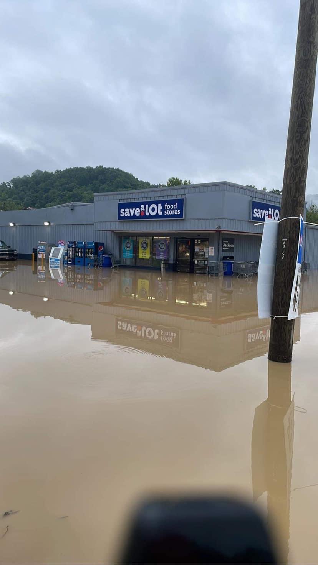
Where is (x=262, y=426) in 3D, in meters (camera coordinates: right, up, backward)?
(0.99, -1.37, -3.66)

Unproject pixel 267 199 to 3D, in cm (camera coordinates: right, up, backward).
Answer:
(646, 497, -2289)

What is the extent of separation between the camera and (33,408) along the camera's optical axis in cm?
388

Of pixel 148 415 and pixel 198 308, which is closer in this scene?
pixel 148 415

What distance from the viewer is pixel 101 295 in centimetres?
1228

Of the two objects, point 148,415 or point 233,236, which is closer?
point 148,415

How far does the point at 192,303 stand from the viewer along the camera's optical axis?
11.5 metres

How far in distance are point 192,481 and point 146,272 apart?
66.1ft

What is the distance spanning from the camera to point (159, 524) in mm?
2361

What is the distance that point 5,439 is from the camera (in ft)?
10.7

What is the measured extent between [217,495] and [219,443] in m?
0.70

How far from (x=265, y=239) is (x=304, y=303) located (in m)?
7.65

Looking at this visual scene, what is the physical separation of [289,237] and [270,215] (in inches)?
725

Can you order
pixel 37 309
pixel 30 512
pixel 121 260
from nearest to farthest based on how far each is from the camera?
pixel 30 512 → pixel 37 309 → pixel 121 260

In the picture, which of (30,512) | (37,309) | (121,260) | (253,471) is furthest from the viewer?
(121,260)

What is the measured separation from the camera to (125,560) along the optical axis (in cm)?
209

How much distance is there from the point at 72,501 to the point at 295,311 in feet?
13.1

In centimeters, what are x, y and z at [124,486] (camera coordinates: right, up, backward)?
(-24, -144, -270)

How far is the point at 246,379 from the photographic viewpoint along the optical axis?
16.3 feet

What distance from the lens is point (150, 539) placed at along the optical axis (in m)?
2.25

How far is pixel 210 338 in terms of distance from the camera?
727cm

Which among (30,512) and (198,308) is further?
(198,308)

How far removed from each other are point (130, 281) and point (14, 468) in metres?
14.6
